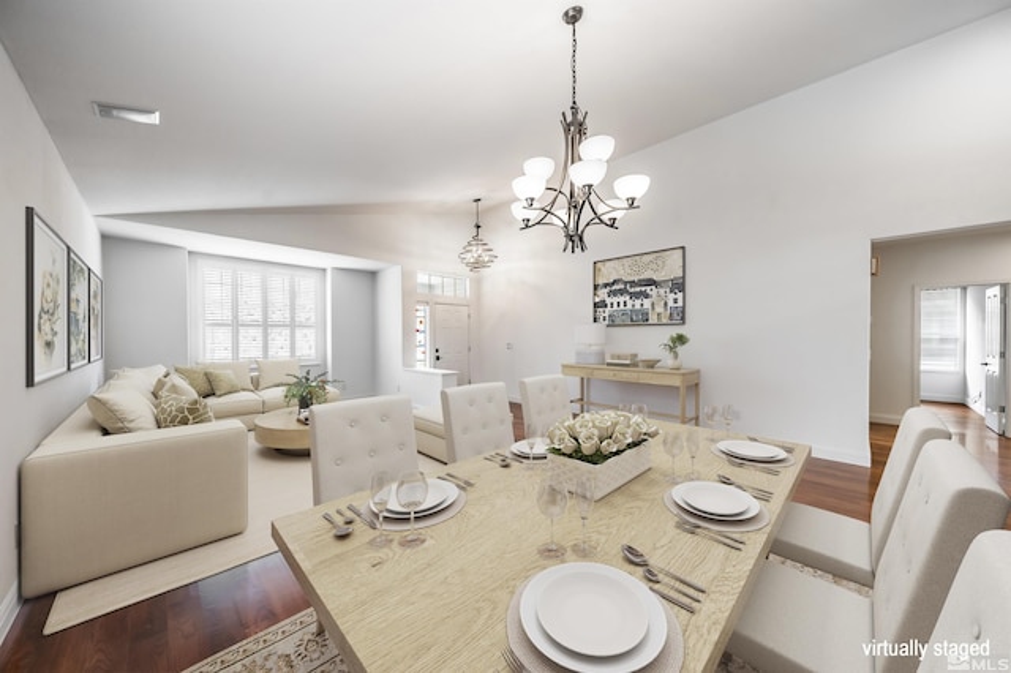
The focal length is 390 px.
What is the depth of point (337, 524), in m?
1.08
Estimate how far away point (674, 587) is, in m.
0.89
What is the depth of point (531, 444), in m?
1.69
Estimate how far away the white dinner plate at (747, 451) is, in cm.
169.4
